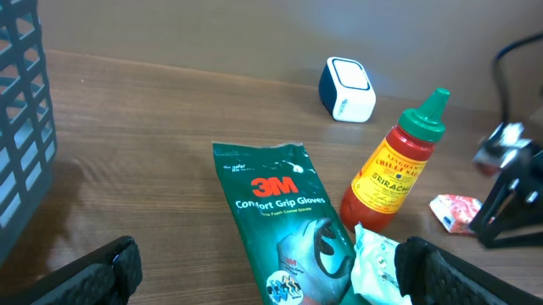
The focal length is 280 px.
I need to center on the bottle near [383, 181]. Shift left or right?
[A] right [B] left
A
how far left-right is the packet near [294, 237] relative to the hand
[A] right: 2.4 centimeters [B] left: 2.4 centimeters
A
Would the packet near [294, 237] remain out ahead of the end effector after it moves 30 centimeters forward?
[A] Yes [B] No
B
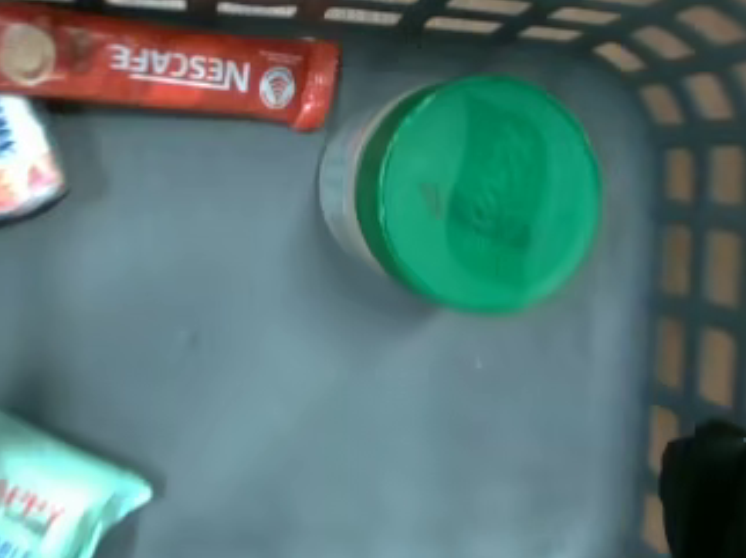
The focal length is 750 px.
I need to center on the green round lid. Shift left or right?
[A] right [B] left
A
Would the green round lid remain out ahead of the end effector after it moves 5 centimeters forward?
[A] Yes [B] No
A
